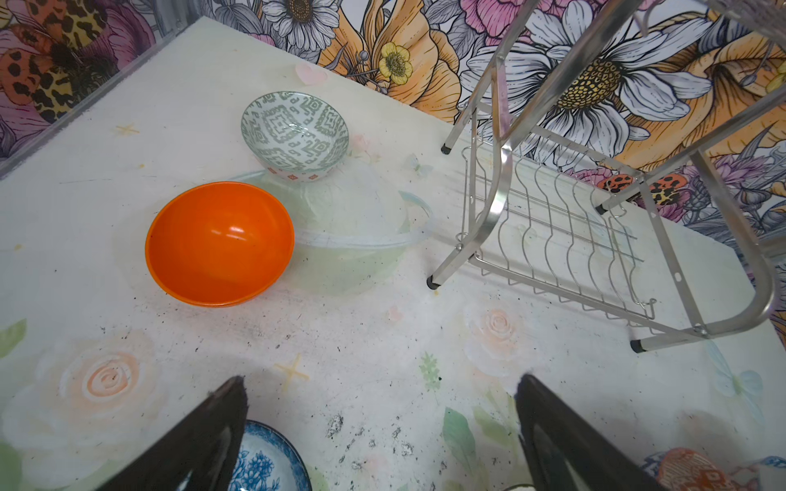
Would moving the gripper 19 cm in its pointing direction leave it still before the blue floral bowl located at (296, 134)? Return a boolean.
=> true
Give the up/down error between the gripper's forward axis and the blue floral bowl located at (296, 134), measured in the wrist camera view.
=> 3.7 cm up
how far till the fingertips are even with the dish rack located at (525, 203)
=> 37.0 cm
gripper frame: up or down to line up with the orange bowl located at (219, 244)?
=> down
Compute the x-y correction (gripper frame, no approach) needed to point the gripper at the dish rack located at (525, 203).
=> 24.3 cm right, 7.2 cm down
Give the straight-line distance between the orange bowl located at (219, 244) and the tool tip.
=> 24.0 cm
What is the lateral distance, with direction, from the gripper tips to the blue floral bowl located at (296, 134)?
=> 11.0 cm left
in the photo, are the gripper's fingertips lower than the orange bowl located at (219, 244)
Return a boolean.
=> true
